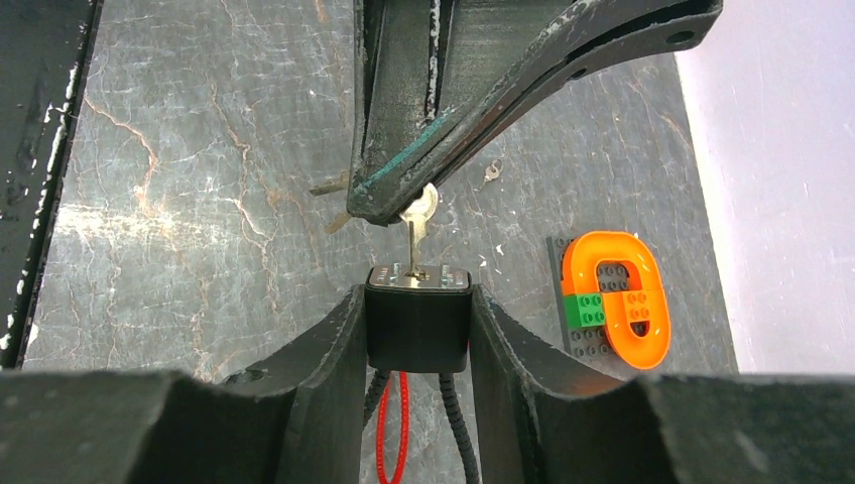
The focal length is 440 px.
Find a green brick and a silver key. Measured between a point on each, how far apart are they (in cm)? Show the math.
Green brick: pixel (583, 305), depth ≈ 41.9 cm
Silver key: pixel (419, 211), depth ≈ 13.7 cm
Difference across the image ≈ 16.9 cm
Depth difference = 41.9 − 13.7 = 28.2 cm
Straight-line distance = √(difference across the image² + depth difference²) = √(16.9² + 28.2²) = 32.9 cm
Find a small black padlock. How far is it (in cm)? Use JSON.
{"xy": [416, 308], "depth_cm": 13.3}
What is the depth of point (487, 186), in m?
0.45
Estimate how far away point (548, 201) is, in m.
0.47
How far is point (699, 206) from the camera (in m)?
0.59
